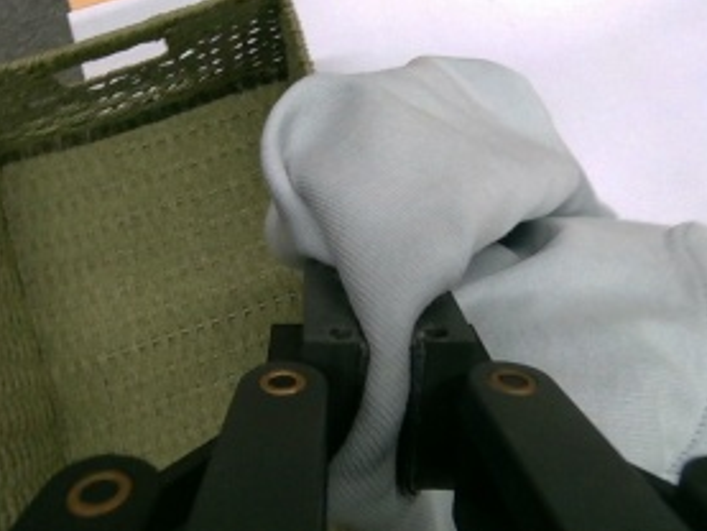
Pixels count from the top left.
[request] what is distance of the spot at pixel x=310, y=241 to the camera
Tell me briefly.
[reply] The spot at pixel x=310, y=241 is at a depth of 104 mm.
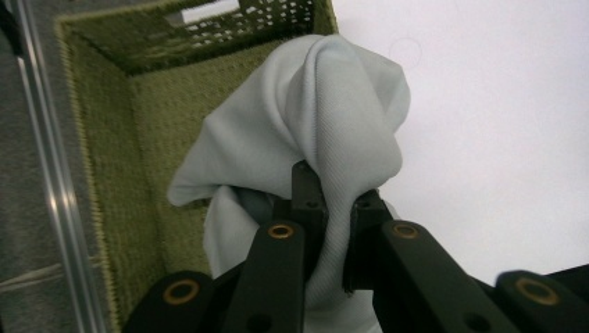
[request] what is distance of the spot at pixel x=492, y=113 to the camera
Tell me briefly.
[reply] The spot at pixel x=492, y=113 is at a depth of 398 mm.
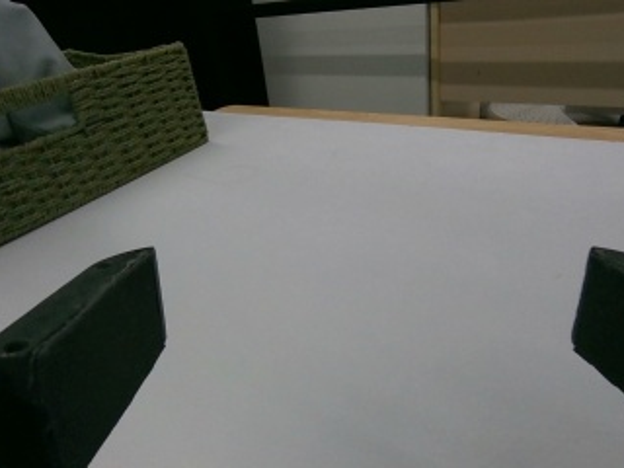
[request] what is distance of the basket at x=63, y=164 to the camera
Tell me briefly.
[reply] The basket at x=63, y=164 is at a depth of 411 mm.
